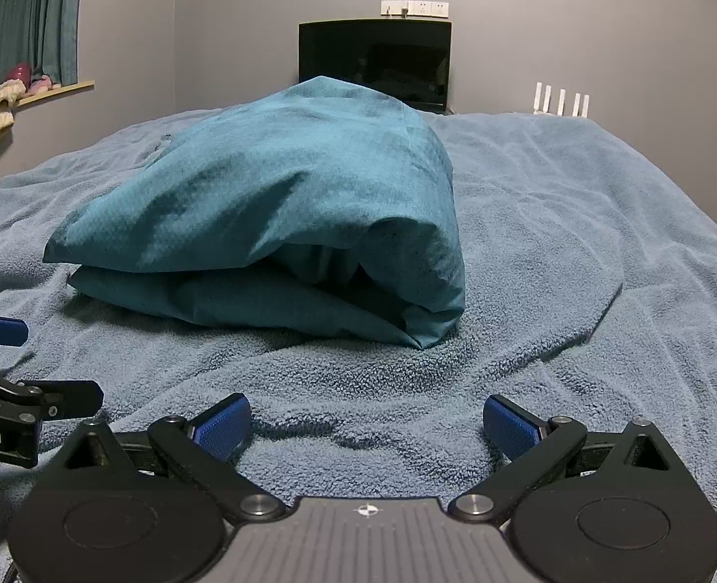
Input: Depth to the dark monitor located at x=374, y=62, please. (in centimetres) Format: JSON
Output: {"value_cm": 163.4}
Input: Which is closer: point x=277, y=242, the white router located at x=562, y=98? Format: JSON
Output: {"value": "point x=277, y=242"}
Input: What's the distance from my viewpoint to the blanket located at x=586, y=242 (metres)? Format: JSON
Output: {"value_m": 0.327}
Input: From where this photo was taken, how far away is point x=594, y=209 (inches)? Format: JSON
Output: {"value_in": 16.4}
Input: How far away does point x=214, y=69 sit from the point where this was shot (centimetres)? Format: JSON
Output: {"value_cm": 197.9}
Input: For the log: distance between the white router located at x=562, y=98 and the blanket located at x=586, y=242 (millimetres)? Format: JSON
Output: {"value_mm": 1601}
